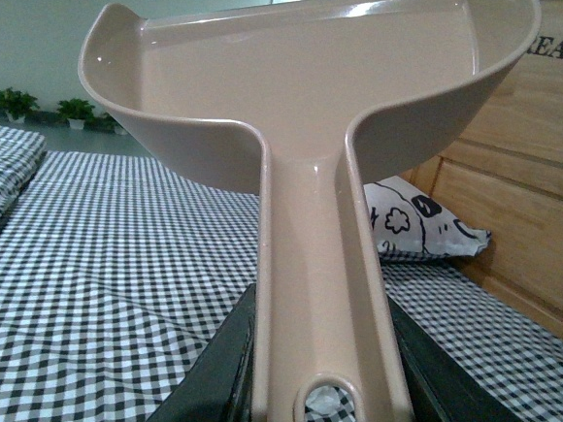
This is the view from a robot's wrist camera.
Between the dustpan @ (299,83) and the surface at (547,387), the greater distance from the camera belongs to the surface at (547,387).
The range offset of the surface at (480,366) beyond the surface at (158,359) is 11.1 centimeters.
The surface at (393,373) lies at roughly 7.0 centimeters from the camera.
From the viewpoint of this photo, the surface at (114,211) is 93.6 centimeters away.
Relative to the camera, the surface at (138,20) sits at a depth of 24.8 centimeters.
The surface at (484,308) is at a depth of 81.3 centimeters.
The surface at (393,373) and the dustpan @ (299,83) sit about 17.9 centimeters from each other.
